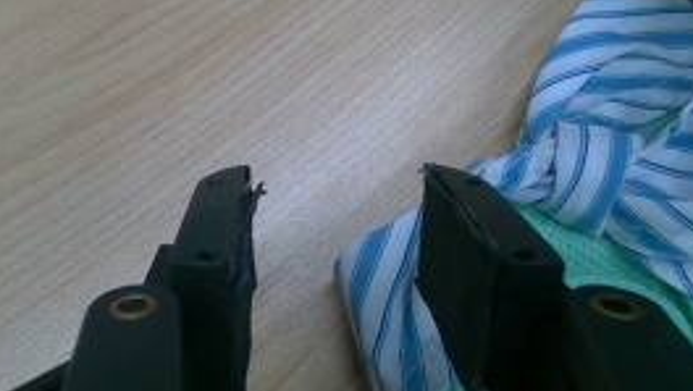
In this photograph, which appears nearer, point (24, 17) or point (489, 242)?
point (489, 242)

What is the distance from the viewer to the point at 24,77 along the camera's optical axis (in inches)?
5.74

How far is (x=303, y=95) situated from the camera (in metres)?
0.157

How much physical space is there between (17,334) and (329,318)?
0.075m

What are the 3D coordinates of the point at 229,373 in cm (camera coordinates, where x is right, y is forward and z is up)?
(-1.6, 7.6, -2.4)

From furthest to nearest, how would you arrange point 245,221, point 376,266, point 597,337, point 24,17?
point 24,17 → point 376,266 → point 245,221 → point 597,337

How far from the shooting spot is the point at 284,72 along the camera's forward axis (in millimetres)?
158

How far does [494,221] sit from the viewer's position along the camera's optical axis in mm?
82

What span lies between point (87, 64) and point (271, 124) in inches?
2.12

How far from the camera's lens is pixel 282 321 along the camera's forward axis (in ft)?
0.459

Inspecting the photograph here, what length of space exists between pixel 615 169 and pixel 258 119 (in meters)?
0.087

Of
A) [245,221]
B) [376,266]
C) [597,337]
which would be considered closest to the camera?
[597,337]

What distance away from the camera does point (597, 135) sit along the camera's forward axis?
5.47 inches

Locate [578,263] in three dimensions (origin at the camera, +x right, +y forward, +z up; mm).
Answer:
(54, 141, -16)

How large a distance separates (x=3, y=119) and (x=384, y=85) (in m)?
0.104

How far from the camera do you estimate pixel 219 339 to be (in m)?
0.075

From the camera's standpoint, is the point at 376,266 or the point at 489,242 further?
the point at 376,266

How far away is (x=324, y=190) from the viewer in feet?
0.494

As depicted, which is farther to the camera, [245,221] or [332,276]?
[332,276]

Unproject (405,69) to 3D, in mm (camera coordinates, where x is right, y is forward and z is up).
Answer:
(16, 164, 36)

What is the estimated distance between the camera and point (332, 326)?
141mm
